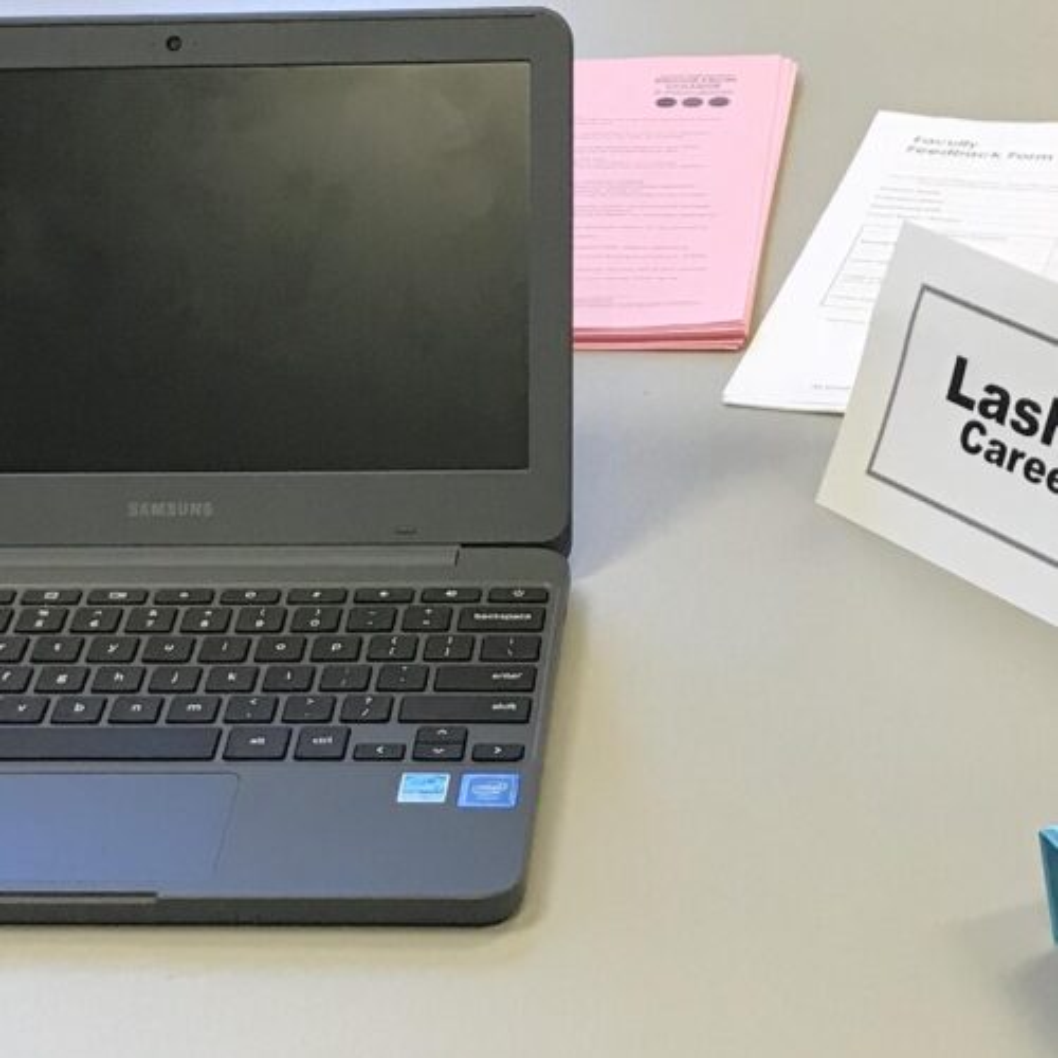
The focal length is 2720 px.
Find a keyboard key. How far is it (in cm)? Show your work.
Position in the image: (466, 709)
Edge pixels: (400, 709), (530, 707)
Size in pixels = sqrt((530 - 400)^2 + (709 - 707)^2) = 130 px
Real size ≈ 4.2 cm
Depth = focal length * real size / size in pixels = 2720 * 4.2 / 130 = 87.9 cm
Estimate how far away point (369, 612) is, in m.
0.93
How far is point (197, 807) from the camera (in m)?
0.86
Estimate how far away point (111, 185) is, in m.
0.96
